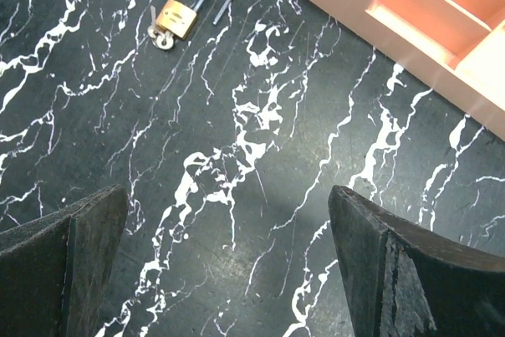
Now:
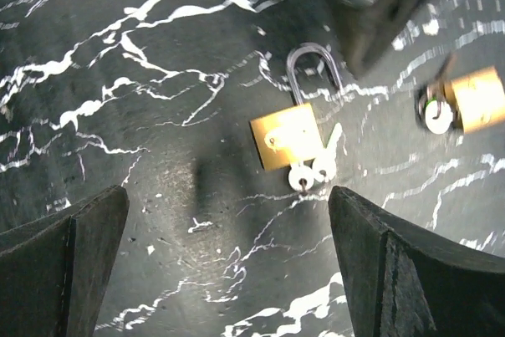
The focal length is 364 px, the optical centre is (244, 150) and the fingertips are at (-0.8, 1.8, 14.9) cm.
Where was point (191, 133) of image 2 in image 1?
[57, 154]
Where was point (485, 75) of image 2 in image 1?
[172, 6]
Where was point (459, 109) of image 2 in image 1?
[171, 31]
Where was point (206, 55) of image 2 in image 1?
[34, 109]
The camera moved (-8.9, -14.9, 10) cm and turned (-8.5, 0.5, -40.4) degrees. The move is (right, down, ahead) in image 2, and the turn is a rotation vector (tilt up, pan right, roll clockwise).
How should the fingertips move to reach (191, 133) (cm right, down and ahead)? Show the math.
In image 1: (57, 154)
Lens distortion: small
With the camera's turn undone = (57, 154) rotated by (8.5, -0.5, 40.4) degrees = (109, -25)
Shift in y = -25 − 133 = -158 px
Pixels from centre = -25 − 150 = -175 px
Depth = (focal length × move down − pixels from centre × move ahead) ÷ shift = (364 × (-14.9) − (-175) × 10) ÷ (-158) = (-5423.6 − (-1750)) ÷ (-158) = -3673.6 ÷ (-158) = 23.3 cm
Right of the camera = (x − centre x) × depth ÷ focal length = (191 − 244) × 23.3 ÷ 364 = -3.4 cm
Down from the camera = (y − centre y) × depth ÷ focal length = (133 − 150) × 23.3 ÷ 364 = -1.1 cm
Offset = (right, down, depth) − fingertips = (-3.4, -1.1, 23.3) − (-0.8, 1.8, 14.9) = (-2.6, -2.9, 8.4) cm
Is that point where the fingertips would close? no
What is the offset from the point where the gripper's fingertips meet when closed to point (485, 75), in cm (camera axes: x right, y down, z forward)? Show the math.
In image 1: (172, 6)
Lens distortion: small
With the camera's turn undone = (172, 6) rotated by (8.5, -0.5, 40.4) degrees = (302, -72)
Shift in x = 302 − 485 = -183 px
Pixels from centre = 302 − 244 = 58 px
Depth = (focal length × move right − pixels from centre × move ahead) ÷ shift = (364 × (-8.9) − 58 × 10) ÷ (-183) = (-3239.6 − 580) ÷ (-183) = -3819.6 ÷ (-183) = 20.9 cm
Right of the camera ≈ 14.0 cm
Down from the camera ≈ -4.4 cm
Offset = (right, down, depth) − fingertips = (14.0, -4.4, 20.9) − (-0.8, 1.8, 14.9) = (14.8, -6.2, 6.0) cm
Is that point where the fingertips would close? no
